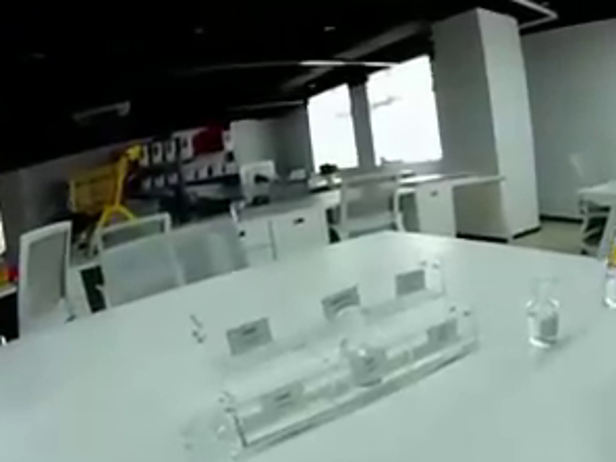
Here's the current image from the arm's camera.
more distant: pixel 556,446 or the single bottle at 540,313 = single bottle at 540,313
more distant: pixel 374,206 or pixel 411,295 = pixel 374,206
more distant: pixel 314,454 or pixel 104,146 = pixel 104,146
